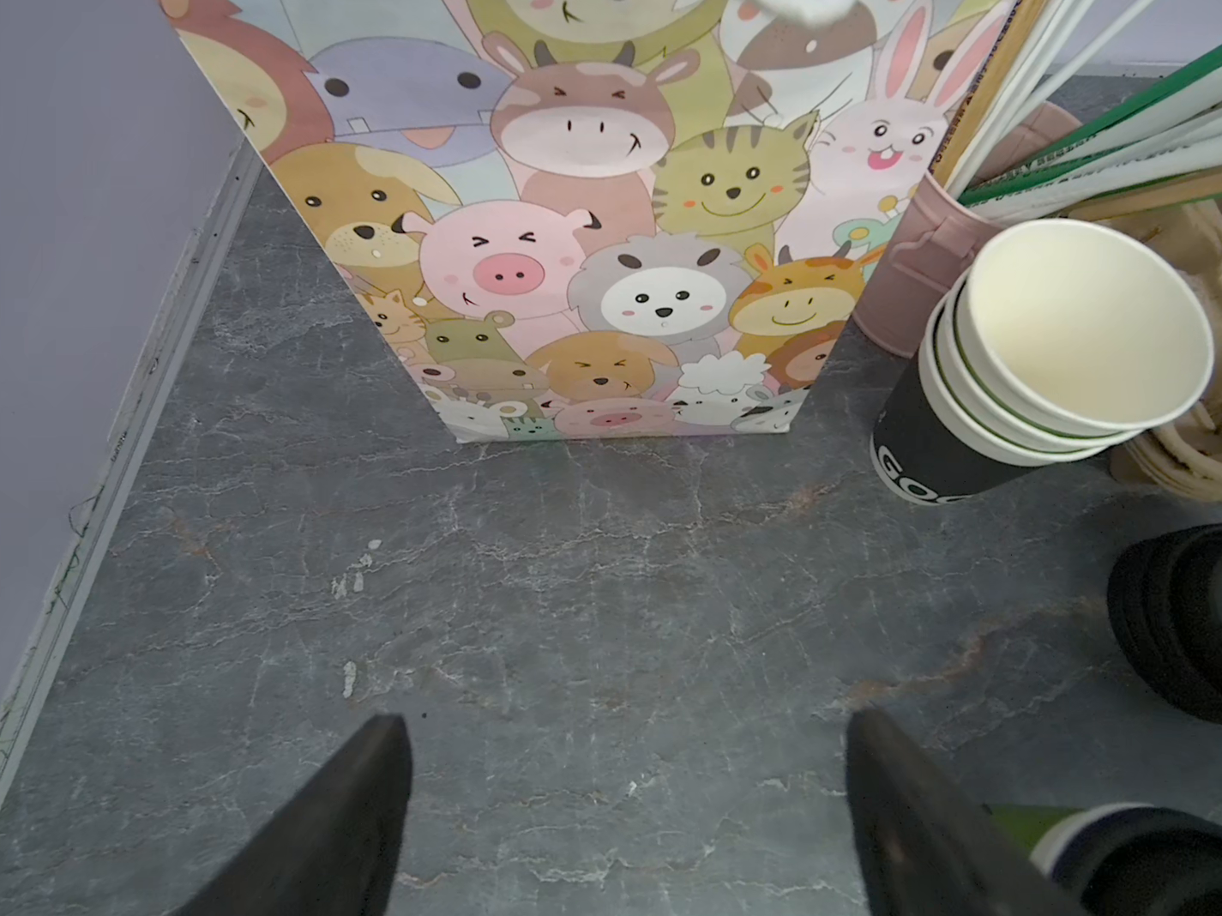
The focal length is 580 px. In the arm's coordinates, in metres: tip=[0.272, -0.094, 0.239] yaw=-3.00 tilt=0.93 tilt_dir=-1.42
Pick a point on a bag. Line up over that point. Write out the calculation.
Bag: at (596, 173)
Going straight down, the gripper lands at: (613, 737)
Error right in the image ~ -0.003 m
Error up in the image ~ 0.154 m
Image right, in the arm's axes = (cos(yaw), sin(yaw)) = (cos(-3.00), sin(-3.00)) = (-0.990, -0.141)
Image up, in the arm's axes = (-sin(yaw), cos(yaw)) = (0.141, -0.990)
Move = error right * image right + error up * image up = -0.003 * (-0.990, -0.141) + 0.154 * (0.141, -0.990) = (0.025, -0.152) m
Target = tip + move = (0.272, -0.094) + (0.025, -0.152) = (0.297, -0.246) m
Distance to move = sqrt(0.025**2 + (-0.152)**2) = 0.154 m
Lined up before the move (within 0.02 m)? 0.154 >= 0.02, so no
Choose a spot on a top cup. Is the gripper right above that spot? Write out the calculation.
Top cup: at (1081, 323)
Going straight down, the gripper lands at: (613, 737)
Error right in the image ~ 0.203 m
Error up in the image ~ 0.147 m
Image right, in the arm's axes = (cos(yaw), sin(yaw)) = (cos(-3.00), sin(-3.00)) = (-0.990, -0.141)
Image up, in the arm's axes = (-sin(yaw), cos(yaw)) = (0.141, -0.990)
Move = error right * image right + error up * image up = 0.203 * (-0.990, -0.141) + 0.147 * (0.141, -0.990) = (-0.180, -0.174) m
Target = tip + move = (0.272, -0.094) + (-0.180, -0.174) = (0.092, -0.268) m
Distance to move = sqrt((-0.180)**2 + (-0.174)**2) = 0.250 m
Lined up (within 0.02 m)? 0.250 >= 0.02, so no
